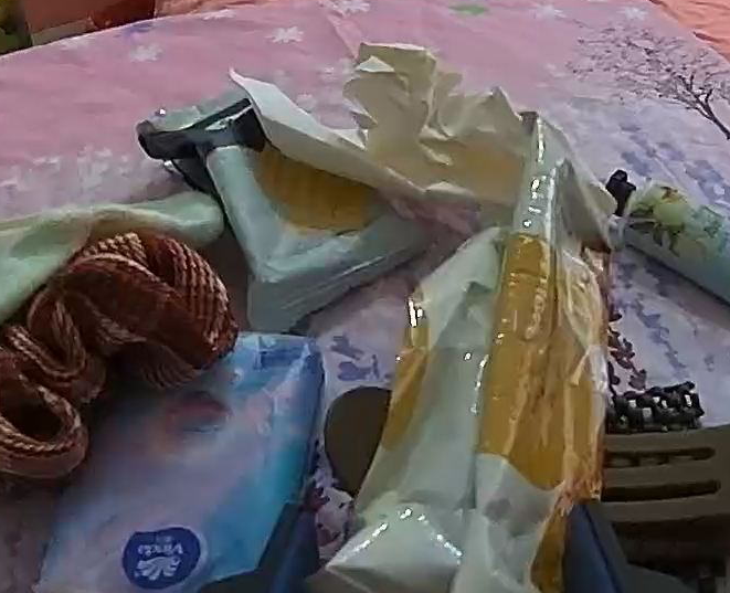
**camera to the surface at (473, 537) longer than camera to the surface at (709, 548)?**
No.

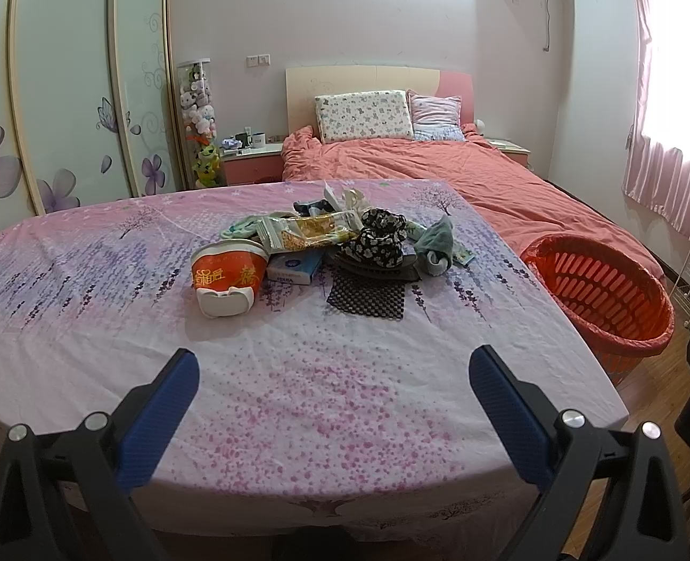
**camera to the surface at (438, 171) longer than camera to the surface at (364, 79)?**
No.

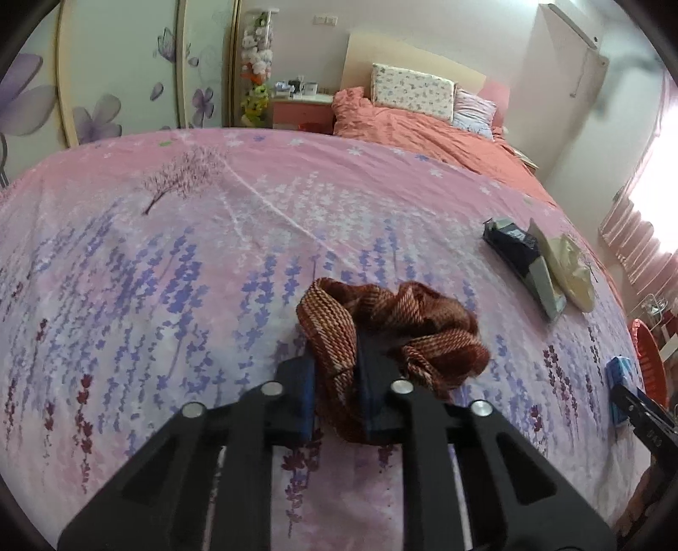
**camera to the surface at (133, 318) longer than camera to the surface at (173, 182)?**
No.

